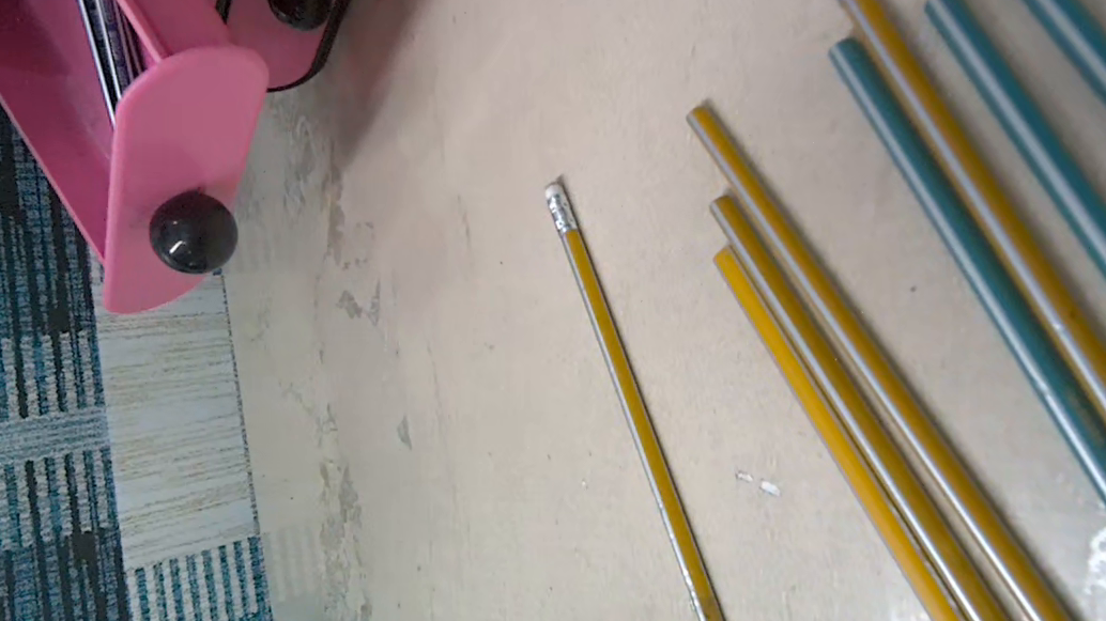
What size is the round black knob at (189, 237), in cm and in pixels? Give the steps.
Actual size ≈ 3.1 cm
Opposite edges: (164, 263), (222, 205)
Apparent size = √((222 - 164)² + (263 - 205)²) = 82 px
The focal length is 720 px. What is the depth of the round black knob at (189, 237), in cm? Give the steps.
Distance from the camera = focal length × actual size / apparent size = 720 × 3.1 / 82 = 27.2 cm
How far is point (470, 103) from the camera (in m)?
0.321
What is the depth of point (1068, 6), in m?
0.140
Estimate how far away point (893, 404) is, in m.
0.175
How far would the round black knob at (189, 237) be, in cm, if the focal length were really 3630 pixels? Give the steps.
Distance from the camera = focal length × actual size / apparent size = 3630 × 3.1 / 82 = 137.2 cm
